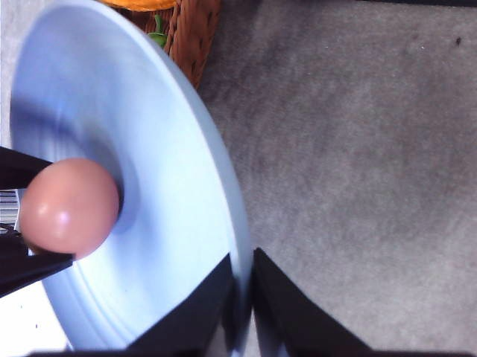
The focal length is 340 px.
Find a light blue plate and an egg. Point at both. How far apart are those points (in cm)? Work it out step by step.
Light blue plate: pixel (100, 94), depth: about 16.8 cm
Egg: pixel (70, 201), depth: about 16.1 cm
Offset in the image plane: about 5.3 cm
Depth offset = 16.8 - 16.1 = 0.7 cm
Distance = sqrt(offset in the image plane^2 + depth offset^2) = sqrt(5.3^2 + 0.7^2) = 5.3 cm
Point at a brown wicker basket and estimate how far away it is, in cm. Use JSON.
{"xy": [189, 22], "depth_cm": 24.1}
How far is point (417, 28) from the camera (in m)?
0.205
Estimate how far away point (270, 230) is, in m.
0.255
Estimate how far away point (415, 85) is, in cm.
20.4
